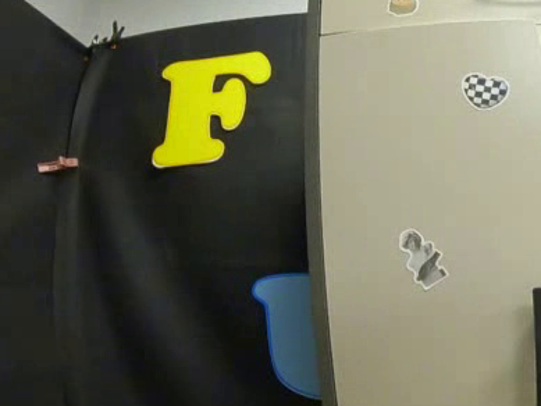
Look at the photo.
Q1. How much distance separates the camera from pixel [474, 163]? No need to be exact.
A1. 392 mm

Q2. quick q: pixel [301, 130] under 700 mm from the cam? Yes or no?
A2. no

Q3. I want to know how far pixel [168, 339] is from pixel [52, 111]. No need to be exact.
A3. 705 mm

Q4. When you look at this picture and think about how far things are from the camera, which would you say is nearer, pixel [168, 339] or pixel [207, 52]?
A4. pixel [168, 339]

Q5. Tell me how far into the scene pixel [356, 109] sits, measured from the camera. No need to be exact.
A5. 479 mm

